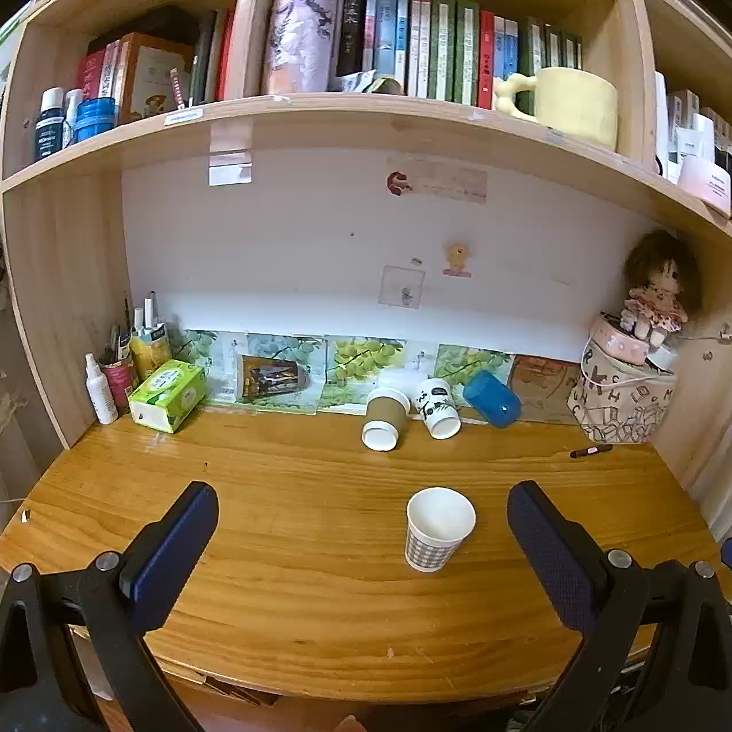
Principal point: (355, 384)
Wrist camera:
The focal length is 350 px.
From the gripper camera's point of view, where exactly is the doll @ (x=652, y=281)? Please answer with x, y, z in cm using the axes x right, y down, z forward.
Answer: (54.6, -19.2, 46.5)
